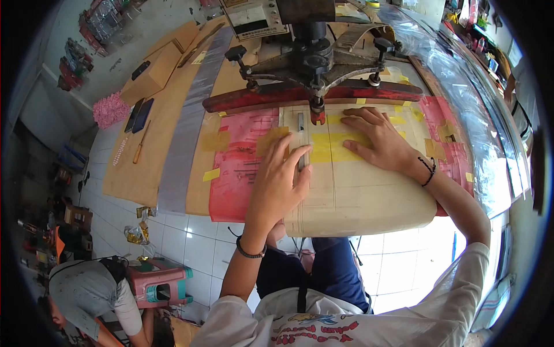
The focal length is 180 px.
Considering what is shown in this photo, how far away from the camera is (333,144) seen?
0.321m

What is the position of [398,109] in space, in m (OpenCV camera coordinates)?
(0.285, -0.140, 0.312)

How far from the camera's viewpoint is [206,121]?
41.8 centimetres

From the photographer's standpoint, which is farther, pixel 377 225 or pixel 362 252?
pixel 362 252

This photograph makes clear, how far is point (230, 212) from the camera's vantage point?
0.322 meters

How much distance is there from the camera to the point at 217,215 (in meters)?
0.328

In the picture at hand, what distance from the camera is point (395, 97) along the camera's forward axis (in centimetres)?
28.2

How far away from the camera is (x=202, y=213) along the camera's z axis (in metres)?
0.334

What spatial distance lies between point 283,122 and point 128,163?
0.528 m

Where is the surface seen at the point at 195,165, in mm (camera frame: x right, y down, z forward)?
(-177, -12, 377)

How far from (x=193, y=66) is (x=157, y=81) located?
0.534ft

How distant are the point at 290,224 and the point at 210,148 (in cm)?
23.8

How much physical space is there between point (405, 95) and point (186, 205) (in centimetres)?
52.3

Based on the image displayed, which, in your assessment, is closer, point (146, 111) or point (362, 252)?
point (146, 111)

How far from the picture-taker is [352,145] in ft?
0.984

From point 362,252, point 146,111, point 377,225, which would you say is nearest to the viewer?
point 377,225

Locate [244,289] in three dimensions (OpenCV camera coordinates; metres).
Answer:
(-0.063, 0.255, 0.315)

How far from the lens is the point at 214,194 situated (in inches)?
13.33

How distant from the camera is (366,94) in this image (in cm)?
29.2

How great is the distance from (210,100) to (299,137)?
0.693ft

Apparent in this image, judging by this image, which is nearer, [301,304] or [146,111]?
[301,304]

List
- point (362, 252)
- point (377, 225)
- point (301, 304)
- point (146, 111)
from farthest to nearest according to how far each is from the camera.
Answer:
1. point (362, 252)
2. point (146, 111)
3. point (301, 304)
4. point (377, 225)

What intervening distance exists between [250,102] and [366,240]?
105.1 cm
